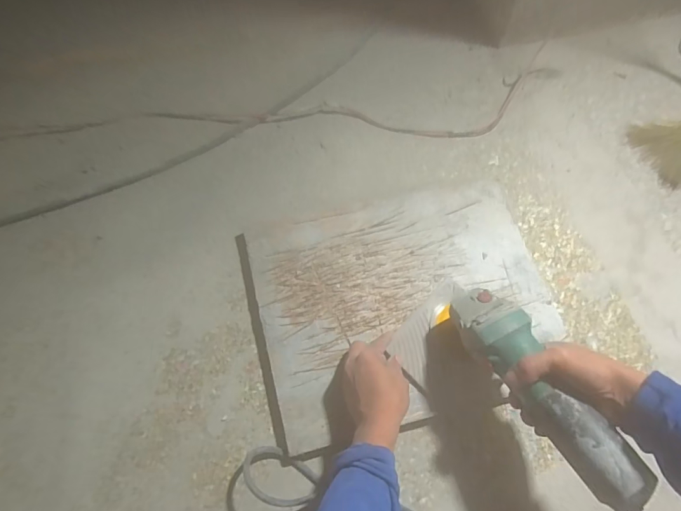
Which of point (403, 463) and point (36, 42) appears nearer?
point (403, 463)

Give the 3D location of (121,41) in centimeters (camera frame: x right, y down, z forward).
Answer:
(-44.1, -43.1, 79.6)

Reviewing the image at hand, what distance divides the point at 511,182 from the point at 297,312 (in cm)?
44.0

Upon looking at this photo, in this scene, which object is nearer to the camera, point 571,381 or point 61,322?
point 571,381

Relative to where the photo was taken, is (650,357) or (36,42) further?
(36,42)

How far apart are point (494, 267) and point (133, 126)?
688 mm

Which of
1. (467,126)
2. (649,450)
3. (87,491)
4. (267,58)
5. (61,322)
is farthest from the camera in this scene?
(267,58)

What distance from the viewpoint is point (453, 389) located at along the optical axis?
1.771 feet

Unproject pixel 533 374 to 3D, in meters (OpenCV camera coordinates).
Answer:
(0.196, 0.121, 0.401)

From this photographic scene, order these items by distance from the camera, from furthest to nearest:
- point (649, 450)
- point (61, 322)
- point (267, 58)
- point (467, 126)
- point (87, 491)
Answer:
1. point (267, 58)
2. point (467, 126)
3. point (61, 322)
4. point (87, 491)
5. point (649, 450)

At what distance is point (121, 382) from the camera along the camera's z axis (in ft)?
1.74

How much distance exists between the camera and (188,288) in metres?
0.59

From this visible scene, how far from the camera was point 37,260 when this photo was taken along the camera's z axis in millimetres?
605

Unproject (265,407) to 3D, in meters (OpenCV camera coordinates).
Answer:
(-0.101, 0.205, 0.532)

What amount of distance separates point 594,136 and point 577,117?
48 millimetres

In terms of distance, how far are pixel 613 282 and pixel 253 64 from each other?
774 mm

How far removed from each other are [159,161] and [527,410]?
66.5cm

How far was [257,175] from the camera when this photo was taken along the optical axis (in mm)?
675

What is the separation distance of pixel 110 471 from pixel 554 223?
2.454 feet

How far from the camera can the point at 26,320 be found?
0.56 metres

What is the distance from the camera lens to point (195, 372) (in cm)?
54.7

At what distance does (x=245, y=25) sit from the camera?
33.33 inches

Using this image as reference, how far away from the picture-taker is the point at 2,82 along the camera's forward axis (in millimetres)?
729
